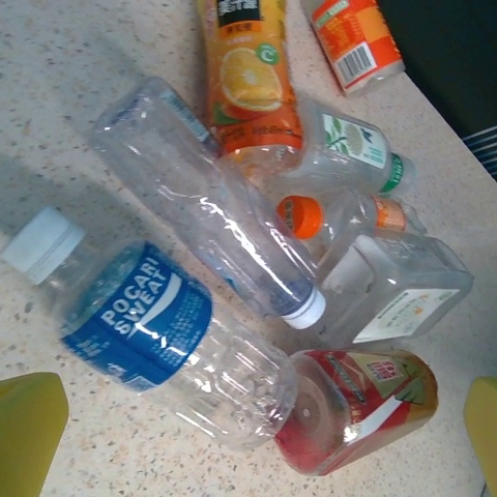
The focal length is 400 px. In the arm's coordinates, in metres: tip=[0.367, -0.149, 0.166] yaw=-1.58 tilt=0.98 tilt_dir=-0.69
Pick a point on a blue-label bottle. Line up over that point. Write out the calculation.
Blue-label bottle: at (140, 316)
Going straight down, the gripper lands at: (89, 369)
Offset right in the picture ≈ 0.012 m
Offset up in the picture ≈ 0.022 m
Picture right, in the arm's axes = (cos(yaw), sin(yaw)) = (cos(-1.58), sin(-1.58)) = (-0.009, -1.000)
Picture up, in the arm's axes = (-sin(yaw), cos(yaw)) = (1.000, -0.009)
Move = offset right · picture right + offset up · picture up = 0.012 · (-0.009, -1.000) + 0.022 · (1.000, -0.009) = (0.022, -0.012) m
Target = tip + move = (0.367, -0.149) + (0.022, -0.012) = (0.389, -0.161) m
Distance to move = √(0.022² + (-0.012)²) = 0.025 m
Already lined up (within 0.02 m)? 0.025 ≥ 0.02, so no
